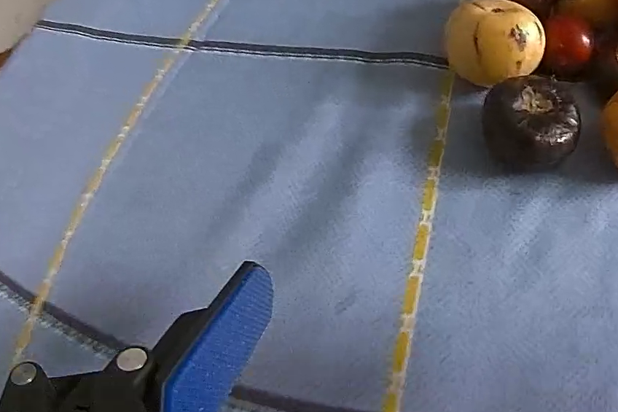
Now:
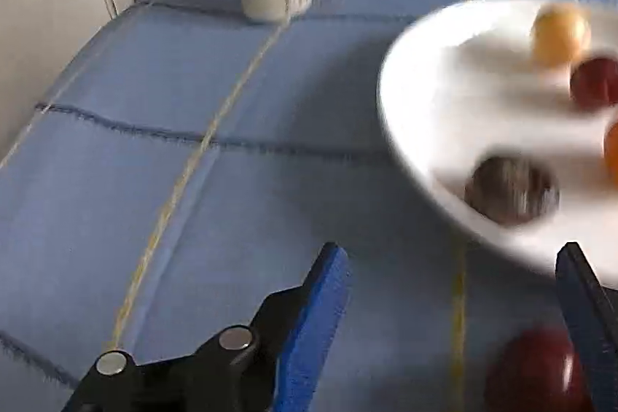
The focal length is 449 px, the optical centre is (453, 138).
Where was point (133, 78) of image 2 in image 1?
out of view
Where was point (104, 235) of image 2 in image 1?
out of view
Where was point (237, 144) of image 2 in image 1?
out of view
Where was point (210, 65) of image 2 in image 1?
out of view
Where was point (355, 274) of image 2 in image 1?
out of view
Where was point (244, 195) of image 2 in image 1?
out of view
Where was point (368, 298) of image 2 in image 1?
out of view
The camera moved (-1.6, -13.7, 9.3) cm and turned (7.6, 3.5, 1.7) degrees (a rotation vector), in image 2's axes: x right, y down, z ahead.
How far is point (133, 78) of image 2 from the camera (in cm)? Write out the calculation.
In image 1: out of view, so can't triangulate
Depth by eye ≈ 28.0 cm
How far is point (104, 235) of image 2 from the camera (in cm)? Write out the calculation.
In image 1: out of view, so can't triangulate
Depth by eye ≈ 18.4 cm
